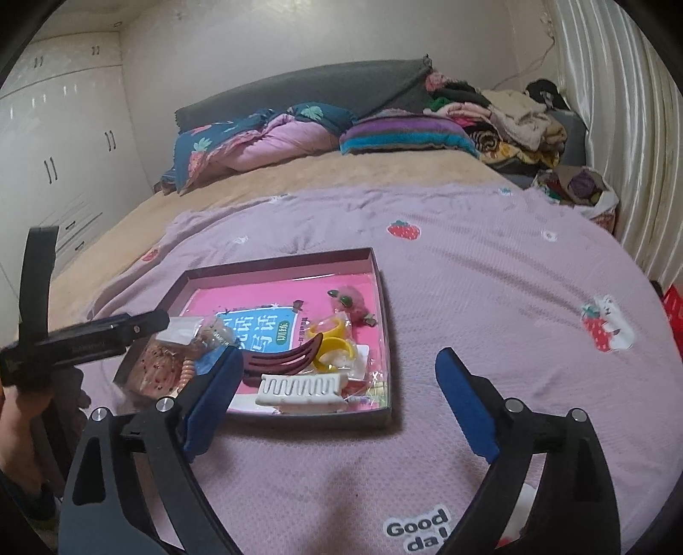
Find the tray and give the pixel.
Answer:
[382, 342]

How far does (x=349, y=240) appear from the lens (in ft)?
1.425

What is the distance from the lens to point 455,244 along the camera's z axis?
1.232 ft

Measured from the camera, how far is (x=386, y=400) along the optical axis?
0.180 m

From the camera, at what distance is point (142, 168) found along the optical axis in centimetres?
205.1

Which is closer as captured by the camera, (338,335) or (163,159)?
(338,335)

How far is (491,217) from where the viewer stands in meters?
0.439

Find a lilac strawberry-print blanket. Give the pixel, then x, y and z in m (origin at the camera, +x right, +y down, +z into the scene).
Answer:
[470, 299], at (0.156, 0.022, 0.285)

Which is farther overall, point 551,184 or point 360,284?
point 551,184

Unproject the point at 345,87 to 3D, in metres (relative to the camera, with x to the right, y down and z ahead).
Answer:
(0.049, -1.442, 1.572)

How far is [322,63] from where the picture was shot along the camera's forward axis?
156.8 cm

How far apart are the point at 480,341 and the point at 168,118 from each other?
2894 millimetres

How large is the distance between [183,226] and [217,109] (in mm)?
1764

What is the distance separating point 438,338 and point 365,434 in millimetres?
121

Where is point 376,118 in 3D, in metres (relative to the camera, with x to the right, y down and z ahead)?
(0.175, -0.759, 1.054)

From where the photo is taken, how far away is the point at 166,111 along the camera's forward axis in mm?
1734

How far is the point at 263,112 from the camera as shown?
121.2 cm

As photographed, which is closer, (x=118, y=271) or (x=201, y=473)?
(x=201, y=473)

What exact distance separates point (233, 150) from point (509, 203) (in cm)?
120.4

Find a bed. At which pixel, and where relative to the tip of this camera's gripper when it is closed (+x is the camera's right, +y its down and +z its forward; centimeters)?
(299, 179), offset (-13.6, -37.8, 70.8)
